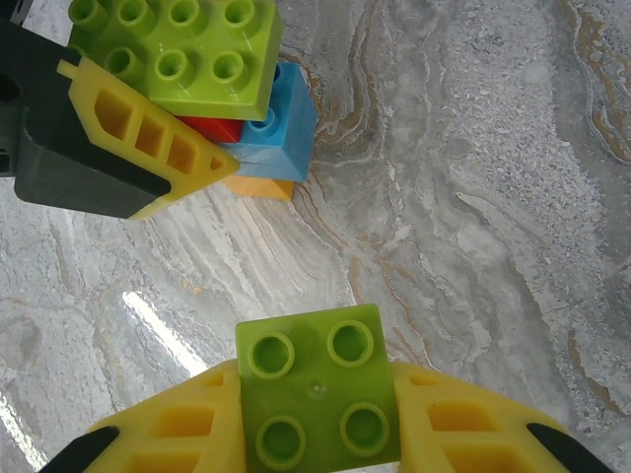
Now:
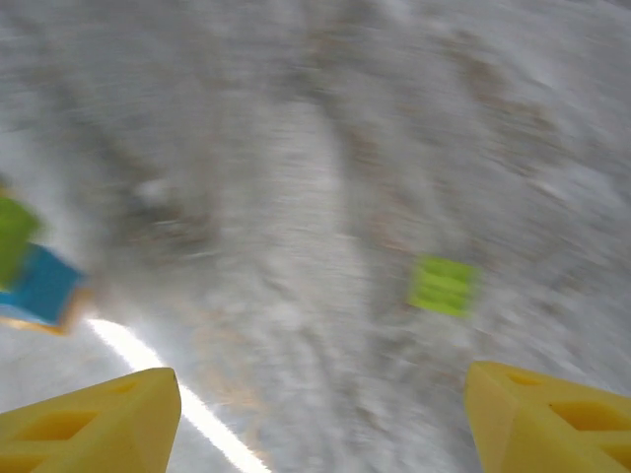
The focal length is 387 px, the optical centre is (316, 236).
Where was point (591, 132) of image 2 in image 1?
out of view
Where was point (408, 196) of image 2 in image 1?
out of view
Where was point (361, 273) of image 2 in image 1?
[589, 191]
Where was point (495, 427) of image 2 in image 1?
on the gripper
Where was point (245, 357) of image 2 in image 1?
[416, 298]
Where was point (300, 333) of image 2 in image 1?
[497, 269]
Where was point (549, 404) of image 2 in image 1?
on the gripper
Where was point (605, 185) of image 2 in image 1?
out of view
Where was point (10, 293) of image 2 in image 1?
moved
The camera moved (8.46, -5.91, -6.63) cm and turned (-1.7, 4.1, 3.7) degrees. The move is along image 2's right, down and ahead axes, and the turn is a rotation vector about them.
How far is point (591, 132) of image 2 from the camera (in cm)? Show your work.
In image 1: out of view, so can't triangulate
Depth ≈ 24.9 cm
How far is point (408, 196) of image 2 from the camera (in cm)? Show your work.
In image 1: out of view, so can't triangulate
Depth ≈ 25.8 cm
